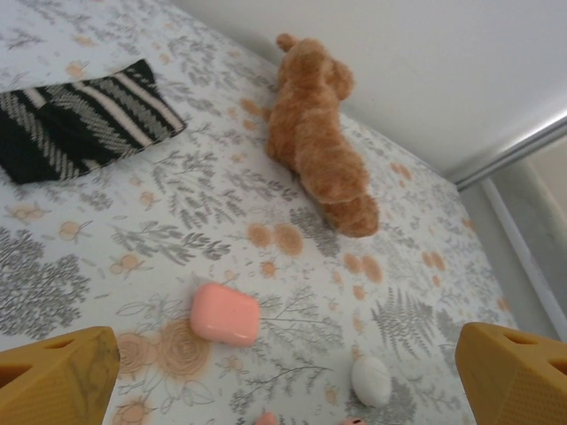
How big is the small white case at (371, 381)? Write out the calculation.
Physical size ≈ 4.6 cm
Edge pixels: (371, 356), (371, 405)
Apparent size = 405 - 356 = 49 px
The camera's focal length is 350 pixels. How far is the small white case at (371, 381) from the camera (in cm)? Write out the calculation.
Distance from the camera = focal length · physical size / apparent size = 350 · 4.6 / 49 = 32.9 cm
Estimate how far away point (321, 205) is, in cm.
46.9
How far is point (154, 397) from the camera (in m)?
0.235
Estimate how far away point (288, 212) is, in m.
0.421
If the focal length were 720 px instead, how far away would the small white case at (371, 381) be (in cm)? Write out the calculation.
Distance from the camera = focal length · physical size / apparent size = 720 · 4.6 / 49 = 67.6 cm
